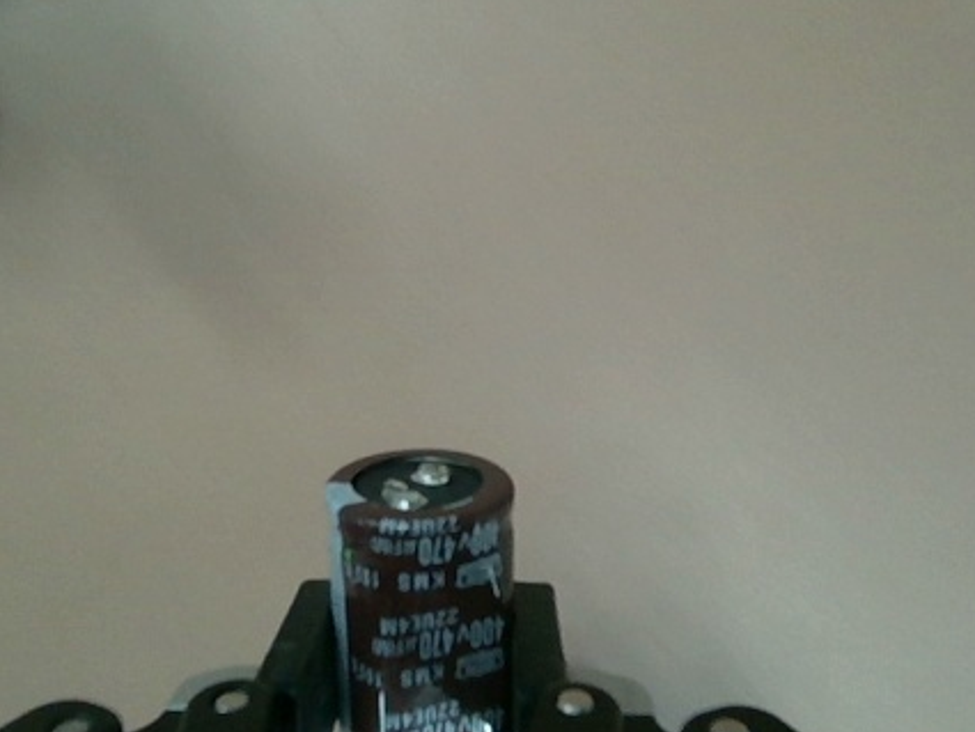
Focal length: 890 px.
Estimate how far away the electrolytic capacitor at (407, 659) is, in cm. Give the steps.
True span ≈ 2.6 cm
Edge pixels: (337, 660), (507, 658)
Apparent span = √((507 − 337)² + (660 − 658)²) = 170 px
Depth = focal length × true span ÷ apparent span = 890 × 2.6 ÷ 170 = 13.6 cm
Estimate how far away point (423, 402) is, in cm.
33.3
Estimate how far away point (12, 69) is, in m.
0.314
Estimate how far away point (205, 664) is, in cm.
34.0
